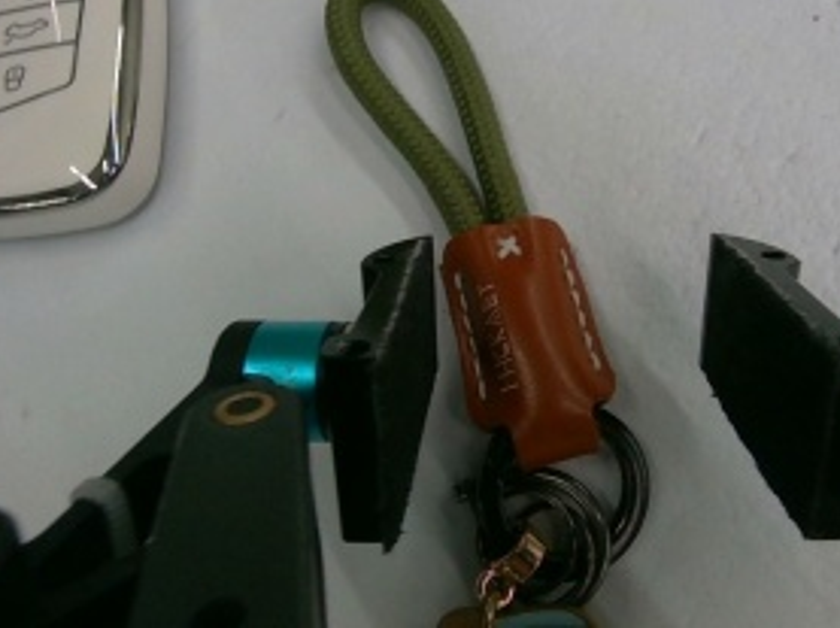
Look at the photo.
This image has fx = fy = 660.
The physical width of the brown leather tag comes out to 2.2 cm.
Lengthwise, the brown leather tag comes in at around 3.9 cm.
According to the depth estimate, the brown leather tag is 10.4 cm from the camera.
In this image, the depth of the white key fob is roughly 11.5 cm.
